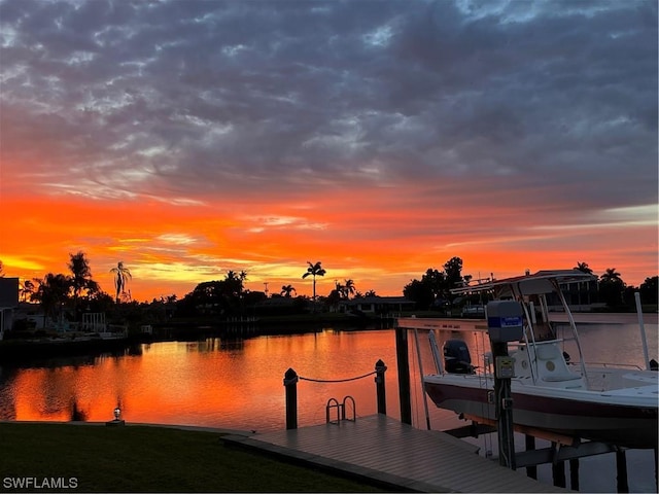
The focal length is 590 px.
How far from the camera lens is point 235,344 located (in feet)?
240

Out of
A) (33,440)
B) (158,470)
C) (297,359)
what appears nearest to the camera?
(158,470)

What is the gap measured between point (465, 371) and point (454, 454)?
6.10 meters

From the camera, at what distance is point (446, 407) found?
17656 mm

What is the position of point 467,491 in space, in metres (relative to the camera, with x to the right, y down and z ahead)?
(2.37, 4.19, 10.16)

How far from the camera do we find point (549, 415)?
13.8m

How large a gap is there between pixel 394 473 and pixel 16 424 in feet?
31.5

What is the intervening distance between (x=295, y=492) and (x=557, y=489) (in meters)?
4.50

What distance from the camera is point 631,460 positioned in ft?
56.4

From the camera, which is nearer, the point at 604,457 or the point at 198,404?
the point at 604,457

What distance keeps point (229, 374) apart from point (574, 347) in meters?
26.7

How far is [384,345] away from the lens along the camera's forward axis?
65000mm

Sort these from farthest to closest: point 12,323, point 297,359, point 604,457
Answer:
point 12,323 → point 297,359 → point 604,457

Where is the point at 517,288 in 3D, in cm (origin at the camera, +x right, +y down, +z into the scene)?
(505, 112, 1597)

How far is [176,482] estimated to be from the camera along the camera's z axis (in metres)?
9.23

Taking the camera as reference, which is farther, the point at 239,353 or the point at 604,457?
the point at 239,353

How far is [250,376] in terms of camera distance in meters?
40.0

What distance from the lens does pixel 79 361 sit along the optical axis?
181ft

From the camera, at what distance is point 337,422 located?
1549 cm

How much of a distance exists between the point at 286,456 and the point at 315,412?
13691 mm

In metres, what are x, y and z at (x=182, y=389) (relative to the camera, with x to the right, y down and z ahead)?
(-8.82, 8.57, 35.69)

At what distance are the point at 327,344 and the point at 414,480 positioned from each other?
201 feet

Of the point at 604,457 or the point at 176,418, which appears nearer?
the point at 604,457
